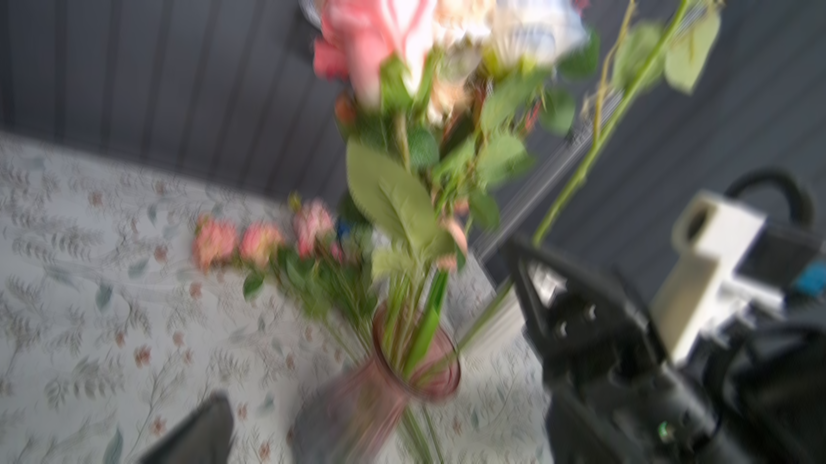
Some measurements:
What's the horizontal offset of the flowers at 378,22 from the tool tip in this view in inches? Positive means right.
-0.1
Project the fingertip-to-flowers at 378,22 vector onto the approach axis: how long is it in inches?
3.9
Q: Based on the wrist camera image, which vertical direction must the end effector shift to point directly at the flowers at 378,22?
up
